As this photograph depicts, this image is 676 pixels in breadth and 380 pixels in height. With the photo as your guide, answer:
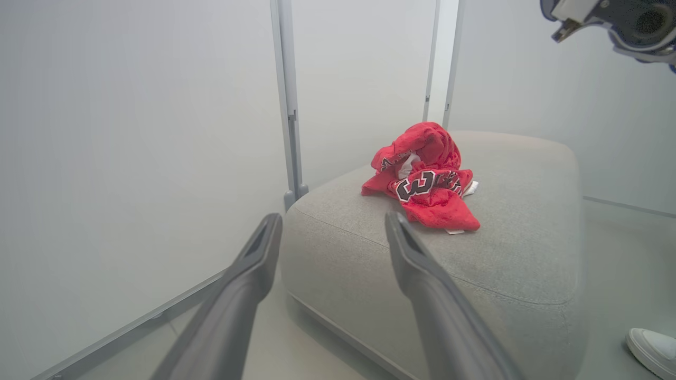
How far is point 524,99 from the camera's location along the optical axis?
103.6 centimetres

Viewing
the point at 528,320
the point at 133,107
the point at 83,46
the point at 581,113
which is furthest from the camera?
the point at 581,113

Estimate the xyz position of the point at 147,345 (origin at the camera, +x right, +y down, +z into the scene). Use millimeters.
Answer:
(-429, 373, 569)

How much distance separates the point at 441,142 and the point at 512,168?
309 millimetres

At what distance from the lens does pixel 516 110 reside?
107.1 cm

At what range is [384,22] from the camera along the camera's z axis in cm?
95.3

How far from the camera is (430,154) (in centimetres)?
45.1

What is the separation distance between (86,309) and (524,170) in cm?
99.9

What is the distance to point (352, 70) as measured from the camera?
35.70 inches

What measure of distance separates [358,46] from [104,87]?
73.8cm

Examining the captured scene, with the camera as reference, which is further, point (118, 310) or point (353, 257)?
point (118, 310)

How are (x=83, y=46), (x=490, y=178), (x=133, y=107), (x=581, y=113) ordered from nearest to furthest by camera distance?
(x=83, y=46) < (x=133, y=107) < (x=490, y=178) < (x=581, y=113)

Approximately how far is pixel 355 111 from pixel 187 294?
803 mm

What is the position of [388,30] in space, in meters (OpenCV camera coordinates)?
(0.207, -0.592, 0.982)

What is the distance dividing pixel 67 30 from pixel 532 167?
0.958 m

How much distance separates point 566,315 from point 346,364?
0.419 m

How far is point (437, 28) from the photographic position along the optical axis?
1187 mm

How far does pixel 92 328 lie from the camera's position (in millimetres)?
504

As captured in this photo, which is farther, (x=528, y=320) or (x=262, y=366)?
(x=262, y=366)

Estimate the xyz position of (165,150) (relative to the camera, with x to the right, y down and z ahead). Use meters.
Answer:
(-0.357, -0.069, 0.536)

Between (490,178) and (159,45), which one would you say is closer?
(159,45)

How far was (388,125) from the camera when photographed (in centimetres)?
118.9

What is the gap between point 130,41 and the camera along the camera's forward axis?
1.432ft
